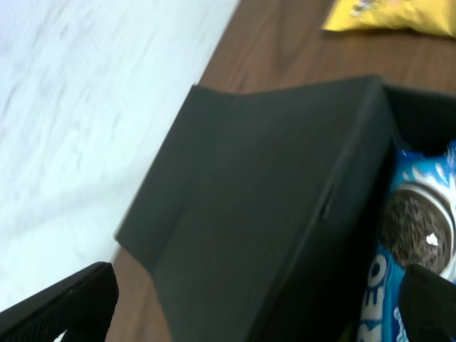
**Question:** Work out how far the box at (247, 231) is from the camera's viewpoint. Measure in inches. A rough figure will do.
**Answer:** It's 8 inches away.

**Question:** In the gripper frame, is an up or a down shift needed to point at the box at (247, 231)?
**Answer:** Go down.

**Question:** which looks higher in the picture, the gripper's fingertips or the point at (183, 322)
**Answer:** The gripper's fingertips are higher in the picture.

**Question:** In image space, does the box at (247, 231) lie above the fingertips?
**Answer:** Yes.

